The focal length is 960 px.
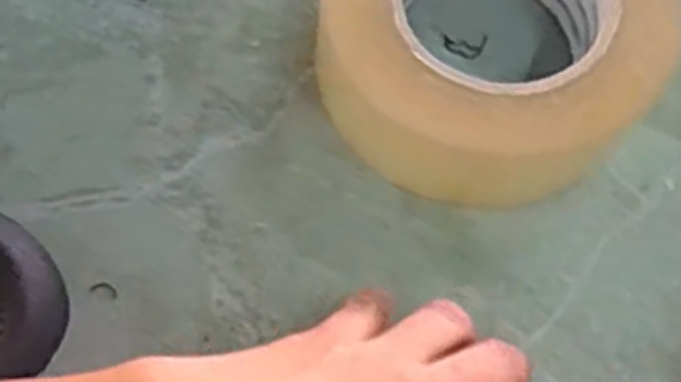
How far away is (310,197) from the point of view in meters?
0.37

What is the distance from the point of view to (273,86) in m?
0.40

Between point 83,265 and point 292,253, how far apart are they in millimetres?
80

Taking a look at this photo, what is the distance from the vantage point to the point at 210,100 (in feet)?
1.29

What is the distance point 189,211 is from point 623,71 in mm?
167

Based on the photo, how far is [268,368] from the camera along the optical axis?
0.27 meters

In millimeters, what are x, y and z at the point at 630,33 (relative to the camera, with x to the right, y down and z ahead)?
(102, -57, 357)

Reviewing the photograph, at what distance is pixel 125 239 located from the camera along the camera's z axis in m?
0.37

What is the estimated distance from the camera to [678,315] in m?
0.37

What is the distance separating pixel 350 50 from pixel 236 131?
2.35 inches

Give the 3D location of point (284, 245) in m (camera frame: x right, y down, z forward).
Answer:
(-0.022, 0.021, 0.368)

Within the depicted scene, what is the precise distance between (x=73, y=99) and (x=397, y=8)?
0.14 m

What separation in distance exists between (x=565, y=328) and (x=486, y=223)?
0.05 metres

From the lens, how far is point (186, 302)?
14.27 inches

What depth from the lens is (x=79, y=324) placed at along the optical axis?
0.35 metres

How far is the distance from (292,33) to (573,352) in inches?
6.66

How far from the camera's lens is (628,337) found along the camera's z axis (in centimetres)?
36.5

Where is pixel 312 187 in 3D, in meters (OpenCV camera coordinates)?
(-0.012, -0.001, 0.373)
